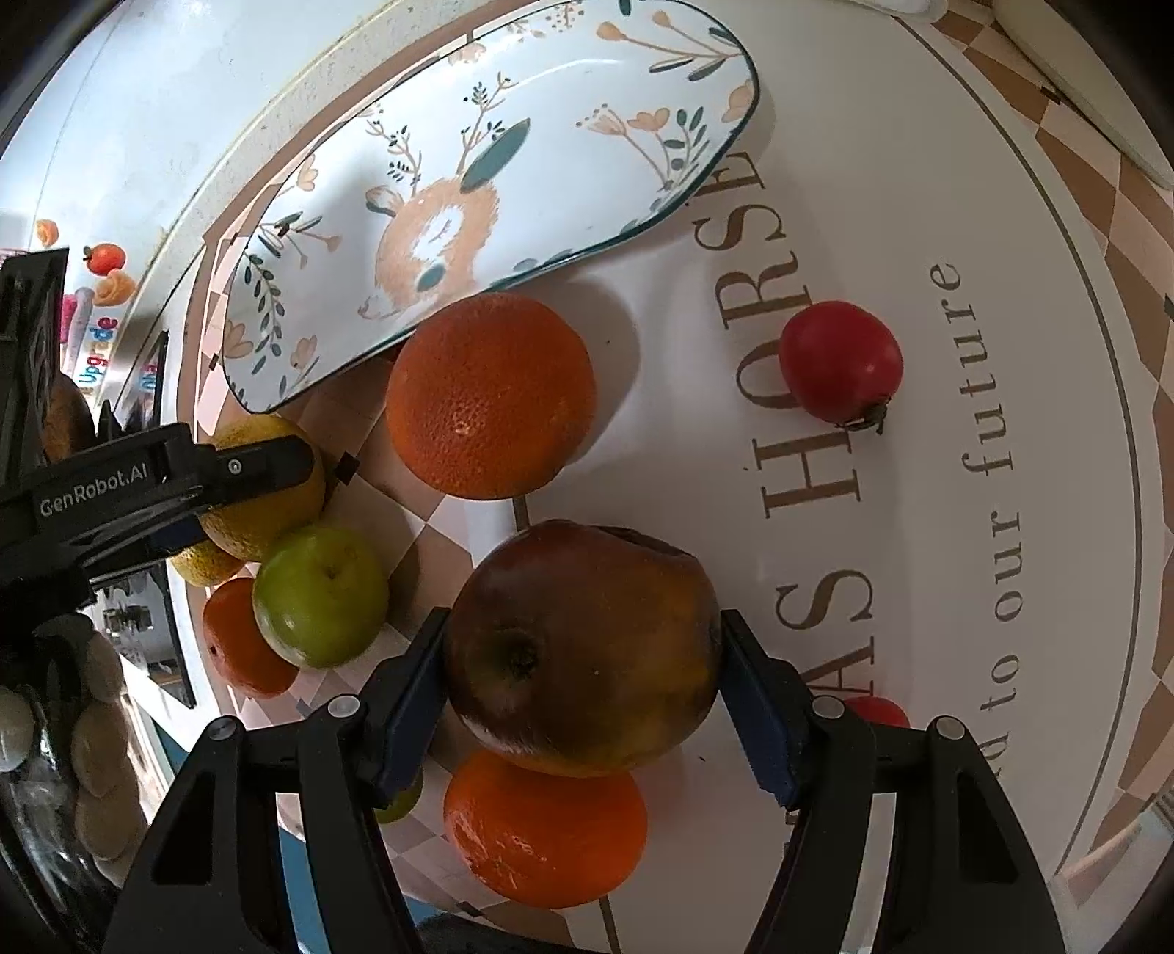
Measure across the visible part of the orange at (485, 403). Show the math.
True size ≈ 5.2 cm
Edge pixels: (423, 481), (557, 315)
Size in the image = √((557 − 423)² + (481 − 315)²) = 213 px
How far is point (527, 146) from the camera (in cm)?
13.7
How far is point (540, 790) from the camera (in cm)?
10.2
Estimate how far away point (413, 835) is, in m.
0.176
